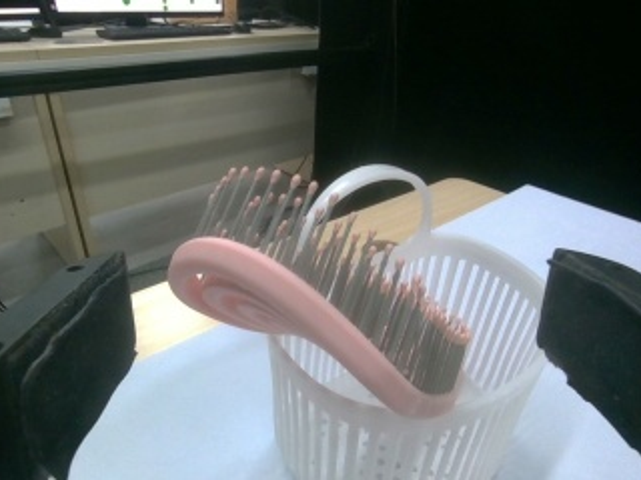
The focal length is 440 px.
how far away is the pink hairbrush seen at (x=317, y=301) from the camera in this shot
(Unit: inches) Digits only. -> 3.4
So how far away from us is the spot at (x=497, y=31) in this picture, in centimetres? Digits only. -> 102.4
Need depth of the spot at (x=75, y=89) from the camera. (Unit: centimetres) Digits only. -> 79.1
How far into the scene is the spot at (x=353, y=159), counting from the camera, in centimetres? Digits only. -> 146.1
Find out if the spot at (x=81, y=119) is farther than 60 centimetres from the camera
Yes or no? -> yes
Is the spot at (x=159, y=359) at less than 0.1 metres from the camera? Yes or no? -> no
